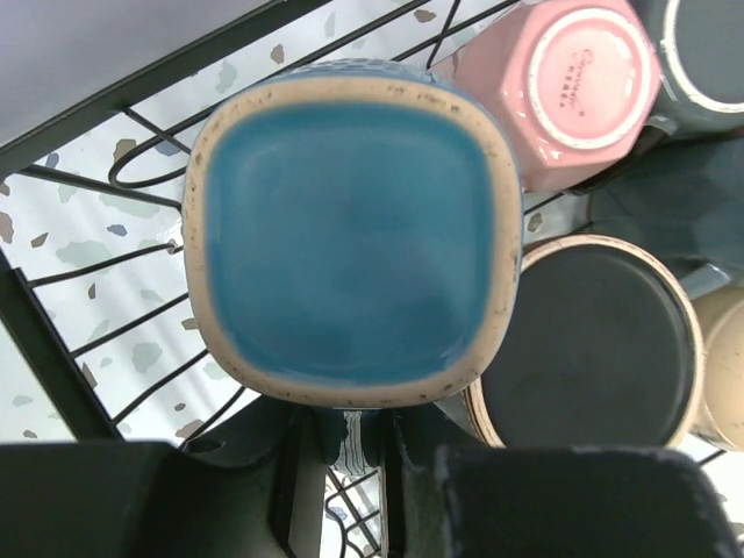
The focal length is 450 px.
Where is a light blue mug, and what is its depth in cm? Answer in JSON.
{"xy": [352, 198], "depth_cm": 7.5}
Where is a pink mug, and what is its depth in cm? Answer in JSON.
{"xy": [564, 70], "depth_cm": 15.7}
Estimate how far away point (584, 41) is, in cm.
15.7
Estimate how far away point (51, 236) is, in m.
0.277
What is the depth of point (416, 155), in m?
0.072
